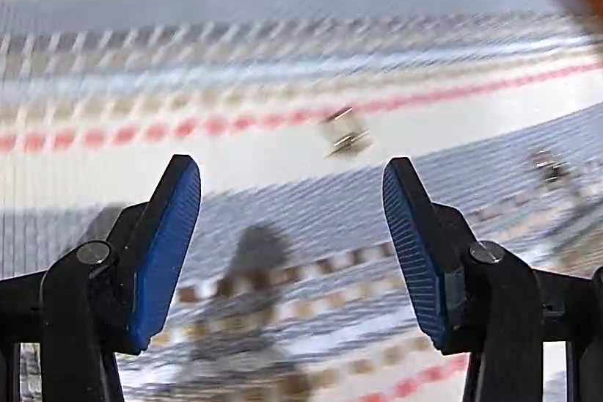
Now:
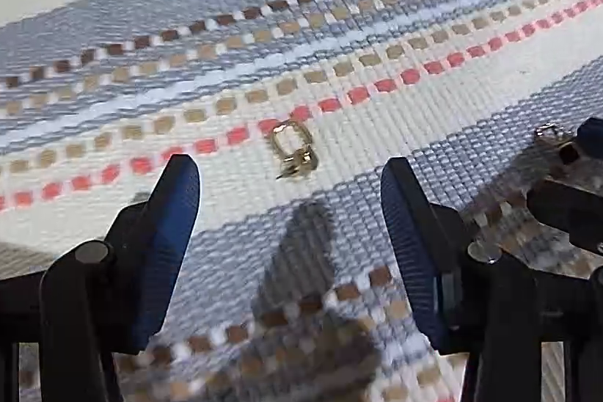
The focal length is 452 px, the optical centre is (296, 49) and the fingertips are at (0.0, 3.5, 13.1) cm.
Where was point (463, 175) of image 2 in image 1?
[454, 182]
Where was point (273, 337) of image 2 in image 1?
[255, 297]
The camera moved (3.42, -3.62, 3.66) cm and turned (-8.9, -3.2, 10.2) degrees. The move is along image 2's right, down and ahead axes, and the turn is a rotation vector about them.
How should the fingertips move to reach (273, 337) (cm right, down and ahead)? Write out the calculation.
Match in image 1: (255, 297)
Lens distortion: too large to triangulate
Depth by eye ≈ 12.4 cm
Right of the camera ≈ -0.7 cm
Down from the camera ≈ 9.3 cm
Offset = (right, down, depth) − fingertips = (-0.7, 9.3, 12.4) − (0.0, 3.5, 13.1) = (-0.7, 5.8, -0.7) cm
Between the fingers? no
